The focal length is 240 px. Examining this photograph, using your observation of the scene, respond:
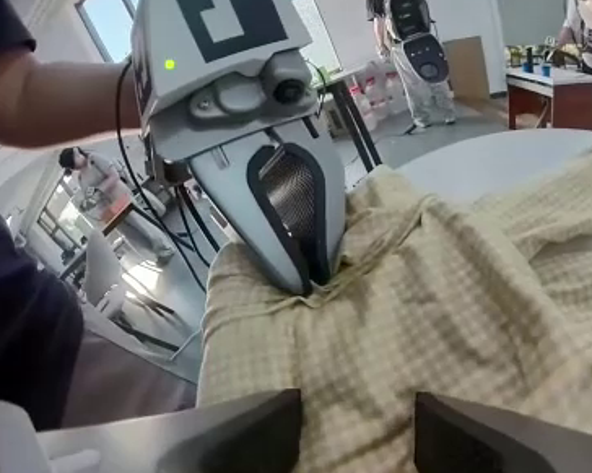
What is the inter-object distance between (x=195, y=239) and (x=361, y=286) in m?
2.648

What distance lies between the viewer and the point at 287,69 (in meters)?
0.130

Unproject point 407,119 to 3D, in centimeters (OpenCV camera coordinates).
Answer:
(124.0, -143.1, 261.7)

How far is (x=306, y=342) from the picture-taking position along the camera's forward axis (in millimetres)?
131

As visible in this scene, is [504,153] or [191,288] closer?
[504,153]

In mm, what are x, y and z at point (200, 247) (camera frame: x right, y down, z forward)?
(-903, 94, 2365)

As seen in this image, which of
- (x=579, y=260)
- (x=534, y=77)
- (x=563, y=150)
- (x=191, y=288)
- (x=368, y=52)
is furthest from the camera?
(x=368, y=52)

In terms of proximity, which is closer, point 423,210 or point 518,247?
point 518,247

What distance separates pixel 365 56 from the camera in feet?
9.989

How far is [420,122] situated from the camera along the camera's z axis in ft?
7.785

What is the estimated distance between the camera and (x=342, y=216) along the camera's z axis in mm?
173

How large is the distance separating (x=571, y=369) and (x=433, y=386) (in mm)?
66

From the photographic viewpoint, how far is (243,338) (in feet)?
0.443

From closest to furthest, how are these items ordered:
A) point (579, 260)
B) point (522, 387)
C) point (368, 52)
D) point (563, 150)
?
1. point (522, 387)
2. point (579, 260)
3. point (563, 150)
4. point (368, 52)

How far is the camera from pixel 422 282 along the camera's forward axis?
123mm

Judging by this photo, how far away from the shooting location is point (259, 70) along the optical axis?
0.135m

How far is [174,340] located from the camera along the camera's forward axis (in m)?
1.512

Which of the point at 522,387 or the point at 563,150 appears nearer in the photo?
the point at 522,387

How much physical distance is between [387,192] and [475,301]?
104mm

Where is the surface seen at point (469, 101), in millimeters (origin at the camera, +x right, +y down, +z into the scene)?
(2125, -1879, 2552)

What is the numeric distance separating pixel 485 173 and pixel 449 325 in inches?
7.60

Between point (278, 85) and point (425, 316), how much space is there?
15.1 cm

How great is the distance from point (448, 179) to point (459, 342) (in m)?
0.192
